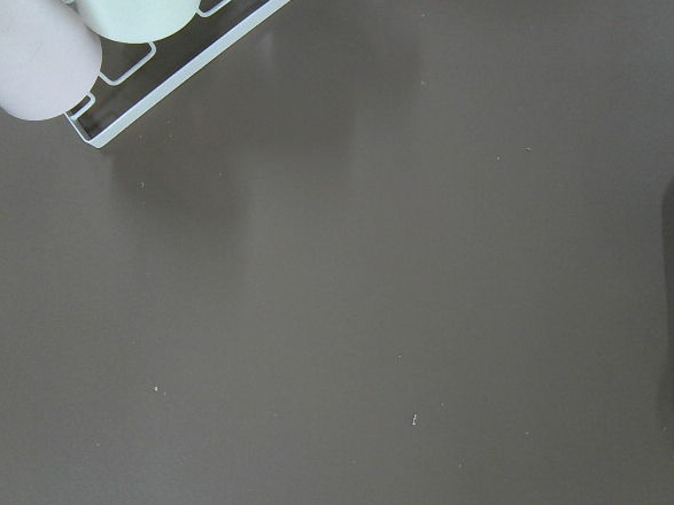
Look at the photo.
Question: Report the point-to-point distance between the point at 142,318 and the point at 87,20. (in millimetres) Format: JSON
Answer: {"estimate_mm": 202}

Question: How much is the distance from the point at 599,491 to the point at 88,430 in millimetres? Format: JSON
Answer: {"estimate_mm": 359}

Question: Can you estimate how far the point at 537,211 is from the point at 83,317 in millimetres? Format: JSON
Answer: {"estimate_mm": 341}

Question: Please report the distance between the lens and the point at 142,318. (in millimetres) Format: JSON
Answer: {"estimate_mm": 397}

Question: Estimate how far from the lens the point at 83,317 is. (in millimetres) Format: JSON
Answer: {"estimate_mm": 403}

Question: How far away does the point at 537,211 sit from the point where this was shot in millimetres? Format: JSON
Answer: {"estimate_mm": 372}

